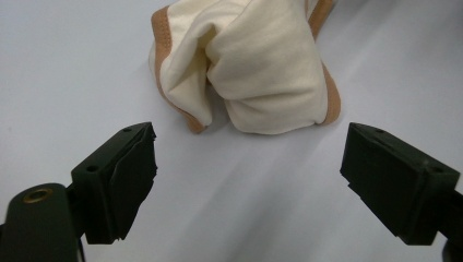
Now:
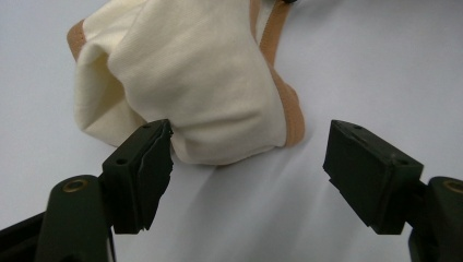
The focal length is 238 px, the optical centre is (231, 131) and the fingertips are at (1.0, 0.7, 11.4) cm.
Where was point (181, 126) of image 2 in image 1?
[253, 96]
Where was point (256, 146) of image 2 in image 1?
[303, 119]
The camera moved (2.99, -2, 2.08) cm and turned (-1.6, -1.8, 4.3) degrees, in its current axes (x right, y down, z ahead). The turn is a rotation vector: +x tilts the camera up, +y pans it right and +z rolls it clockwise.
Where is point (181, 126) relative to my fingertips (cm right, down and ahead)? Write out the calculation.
Same point in image 1: (253, 96)
Lens distortion: small
Without the rotation = (253, 96) rotated by (1.6, 1.8, -4.3) degrees = (258, 87)
Shift in x = 258 - 181 = 77 px
Pixels from centre = 258 - 231 = 27 px
Depth = (focal length * move right - pixels from centre * move ahead) / shift = (238 * 2.99 - 27 * 2.08) / 77 = (711.62 - 56.16) / 77 = 655.46 / 77 = 8.5 cm
Right of the camera = (x - centre x) * depth / focal length = (181 - 231) * 8.5 / 238 = -1.8 cm
Down from the camera = (y - centre y) * depth / focal length = (126 - 131) * 8.5 / 238 = -0.2 cm
From the fingertips = (right, down, depth) - fingertips = (-1.8, -0.2, 8.5) - (1.0, 0.7, 11.4) = (-2.8, -0.9, -2.9) cm
Between the fingers? maybe
